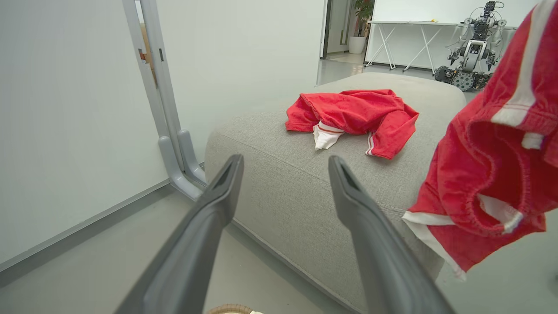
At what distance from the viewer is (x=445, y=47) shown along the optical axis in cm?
282.5

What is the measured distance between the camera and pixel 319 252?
375 mm

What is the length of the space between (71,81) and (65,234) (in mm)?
406

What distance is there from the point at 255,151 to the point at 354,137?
0.202 meters

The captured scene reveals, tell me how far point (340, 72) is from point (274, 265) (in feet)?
10.449

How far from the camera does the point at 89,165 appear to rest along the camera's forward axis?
54.9 centimetres

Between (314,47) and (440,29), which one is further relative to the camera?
(440,29)

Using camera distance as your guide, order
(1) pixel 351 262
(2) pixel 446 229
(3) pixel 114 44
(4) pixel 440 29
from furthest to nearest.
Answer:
1. (4) pixel 440 29
2. (3) pixel 114 44
3. (1) pixel 351 262
4. (2) pixel 446 229

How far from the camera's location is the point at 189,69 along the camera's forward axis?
694mm

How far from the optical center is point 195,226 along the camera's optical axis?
0.218ft

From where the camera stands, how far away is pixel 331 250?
35.6 centimetres

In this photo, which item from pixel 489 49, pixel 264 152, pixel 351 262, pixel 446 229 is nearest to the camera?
pixel 446 229

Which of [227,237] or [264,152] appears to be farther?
[227,237]

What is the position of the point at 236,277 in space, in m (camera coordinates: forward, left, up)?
(0.533, 0.107, -0.321)

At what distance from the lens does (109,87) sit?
53.6 centimetres

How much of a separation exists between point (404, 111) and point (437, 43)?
3456mm

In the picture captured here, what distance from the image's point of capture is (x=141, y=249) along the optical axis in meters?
0.585

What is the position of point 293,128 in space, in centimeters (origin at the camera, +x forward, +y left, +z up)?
(44.6, -3.0, 4.5)

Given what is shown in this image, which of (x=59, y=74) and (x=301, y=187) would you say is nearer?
(x=301, y=187)

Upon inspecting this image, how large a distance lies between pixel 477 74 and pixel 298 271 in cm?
289.5

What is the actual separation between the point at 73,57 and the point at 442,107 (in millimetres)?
1002

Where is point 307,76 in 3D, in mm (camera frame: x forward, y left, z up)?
(1271, -165, 439)

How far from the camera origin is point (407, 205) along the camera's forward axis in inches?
12.14
